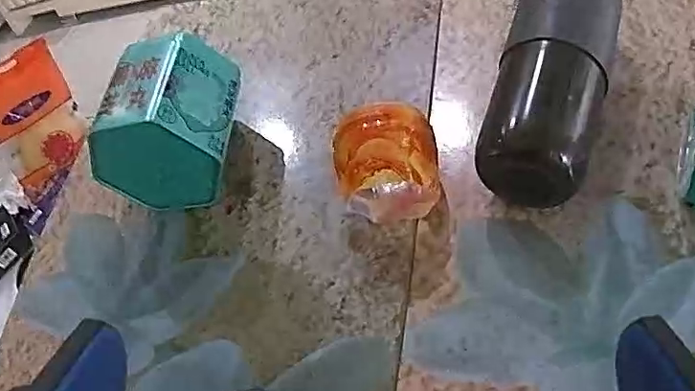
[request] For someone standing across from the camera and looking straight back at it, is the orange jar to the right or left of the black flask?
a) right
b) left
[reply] a) right
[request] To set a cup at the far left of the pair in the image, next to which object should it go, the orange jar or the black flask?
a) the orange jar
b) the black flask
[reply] a) the orange jar
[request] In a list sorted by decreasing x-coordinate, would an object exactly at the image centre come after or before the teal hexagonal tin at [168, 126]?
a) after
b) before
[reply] b) before
